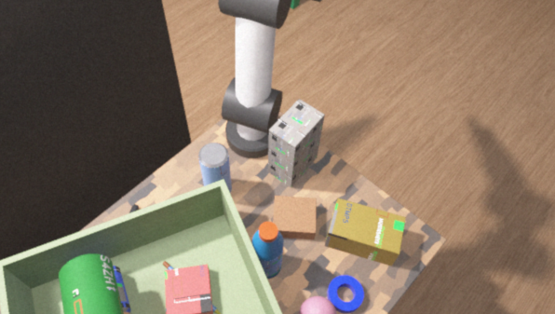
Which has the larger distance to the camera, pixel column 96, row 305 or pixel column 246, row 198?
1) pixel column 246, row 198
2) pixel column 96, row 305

1

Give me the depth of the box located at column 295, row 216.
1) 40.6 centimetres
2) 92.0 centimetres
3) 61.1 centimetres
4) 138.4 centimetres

2

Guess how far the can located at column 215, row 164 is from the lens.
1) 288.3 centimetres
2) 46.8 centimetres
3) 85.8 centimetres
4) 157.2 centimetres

3

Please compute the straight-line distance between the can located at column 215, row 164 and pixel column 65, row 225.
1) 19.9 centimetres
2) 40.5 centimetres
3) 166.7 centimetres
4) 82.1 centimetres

4

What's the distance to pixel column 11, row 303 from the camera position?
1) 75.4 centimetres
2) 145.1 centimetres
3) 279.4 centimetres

1

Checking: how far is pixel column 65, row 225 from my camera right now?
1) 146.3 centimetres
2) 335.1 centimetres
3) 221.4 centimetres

1

